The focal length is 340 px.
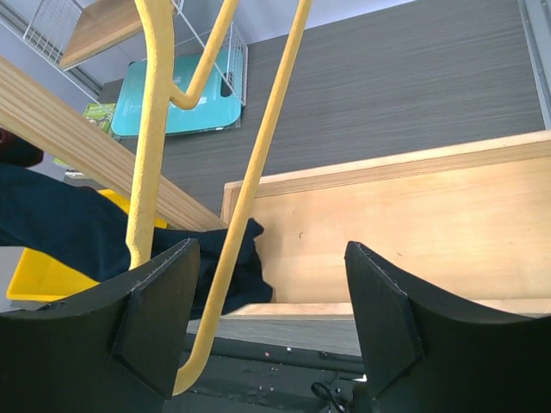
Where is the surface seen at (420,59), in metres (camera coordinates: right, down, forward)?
(0.274, -0.279, 0.637)

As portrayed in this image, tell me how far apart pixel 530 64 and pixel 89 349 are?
715 mm

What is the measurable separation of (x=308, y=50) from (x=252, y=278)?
1.751ft

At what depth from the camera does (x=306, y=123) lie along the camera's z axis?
2.235ft

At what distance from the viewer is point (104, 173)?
1.122ft

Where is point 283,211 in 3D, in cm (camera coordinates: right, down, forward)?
(1.3, 0.9, 61.0)

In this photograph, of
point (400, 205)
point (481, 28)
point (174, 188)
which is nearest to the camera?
point (174, 188)

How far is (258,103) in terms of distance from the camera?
0.759 metres

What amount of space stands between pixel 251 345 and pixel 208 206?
28.7 centimetres

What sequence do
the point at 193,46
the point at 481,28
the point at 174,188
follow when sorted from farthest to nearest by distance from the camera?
1. the point at 193,46
2. the point at 481,28
3. the point at 174,188

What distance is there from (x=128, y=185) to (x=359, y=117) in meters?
0.441

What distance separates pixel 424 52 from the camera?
2.105 feet

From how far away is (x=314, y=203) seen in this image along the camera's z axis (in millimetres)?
592

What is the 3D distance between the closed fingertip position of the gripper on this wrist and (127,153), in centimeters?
28.8

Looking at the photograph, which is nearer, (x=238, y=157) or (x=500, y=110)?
(x=500, y=110)

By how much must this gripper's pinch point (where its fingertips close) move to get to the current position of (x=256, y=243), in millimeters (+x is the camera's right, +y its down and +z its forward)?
(-34, 48, 457)

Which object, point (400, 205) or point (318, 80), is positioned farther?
point (318, 80)

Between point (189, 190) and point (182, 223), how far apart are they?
0.289 metres

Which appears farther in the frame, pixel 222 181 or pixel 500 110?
pixel 222 181

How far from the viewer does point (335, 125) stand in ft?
2.140

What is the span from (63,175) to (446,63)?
1.000 meters

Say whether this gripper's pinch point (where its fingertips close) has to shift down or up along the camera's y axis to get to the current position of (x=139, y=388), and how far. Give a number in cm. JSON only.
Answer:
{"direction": "down", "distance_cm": 2.9}

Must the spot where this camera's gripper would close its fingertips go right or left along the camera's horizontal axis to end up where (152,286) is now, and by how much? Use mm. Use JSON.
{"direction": "left", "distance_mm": 32}

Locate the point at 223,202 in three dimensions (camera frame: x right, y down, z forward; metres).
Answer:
(-0.097, -0.006, 0.614)

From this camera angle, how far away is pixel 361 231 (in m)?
0.539

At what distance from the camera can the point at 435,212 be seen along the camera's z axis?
1.660 ft

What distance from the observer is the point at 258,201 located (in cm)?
64.0
